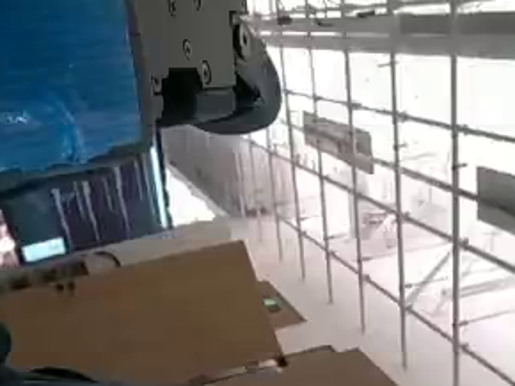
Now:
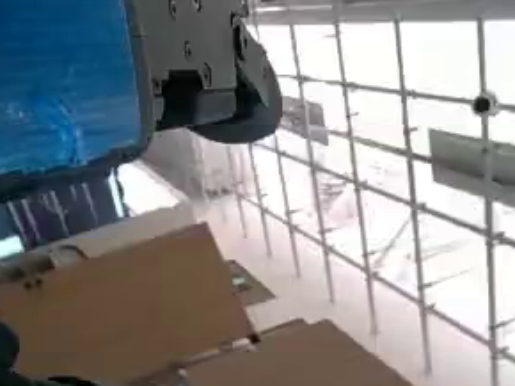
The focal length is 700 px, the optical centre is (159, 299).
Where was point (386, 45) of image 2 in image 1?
[441, 78]
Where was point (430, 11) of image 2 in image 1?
[489, 48]
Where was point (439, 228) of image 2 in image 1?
[479, 267]
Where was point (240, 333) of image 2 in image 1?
[268, 354]
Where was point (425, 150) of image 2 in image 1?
[472, 187]
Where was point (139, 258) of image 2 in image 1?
[173, 271]
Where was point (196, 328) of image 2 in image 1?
[224, 345]
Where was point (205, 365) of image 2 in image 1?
[229, 383]
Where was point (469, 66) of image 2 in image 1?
out of view
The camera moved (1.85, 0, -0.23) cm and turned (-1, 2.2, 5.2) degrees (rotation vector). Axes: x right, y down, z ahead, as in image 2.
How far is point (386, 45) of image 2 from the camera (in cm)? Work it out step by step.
Same point in image 1: (441, 78)
Lens distortion: small
Without the rotation = (441, 78) rotated by (1, -2.2, -5.2) degrees = (390, 44)
Disparity in x = 390 - 386 = 4 px, too small to triangulate
Depth ≈ 319.5 cm
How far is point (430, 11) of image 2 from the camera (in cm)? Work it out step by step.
Same point in image 1: (489, 48)
Lens distortion: small
Without the rotation = (489, 48) rotated by (1, -2.2, -5.2) degrees = (435, 11)
Disparity in x = 435 - 430 = 5 px, too small to triangulate
Depth ≈ 279.7 cm
